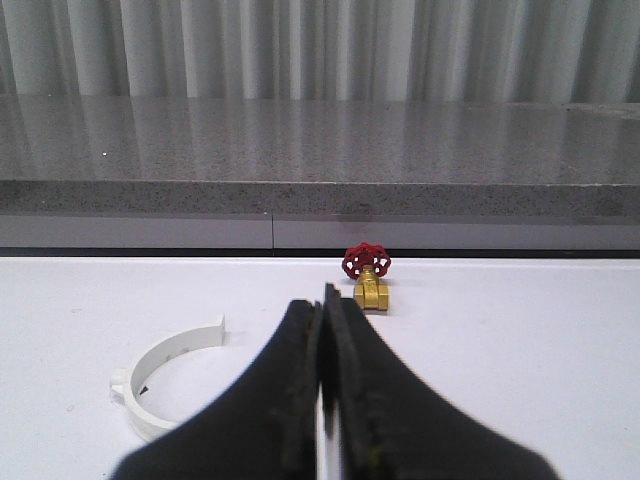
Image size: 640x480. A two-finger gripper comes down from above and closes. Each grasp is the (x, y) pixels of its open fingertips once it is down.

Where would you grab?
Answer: [[123, 362], [167, 368]]

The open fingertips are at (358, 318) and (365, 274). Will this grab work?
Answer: No

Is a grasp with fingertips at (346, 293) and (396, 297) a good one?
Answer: Yes

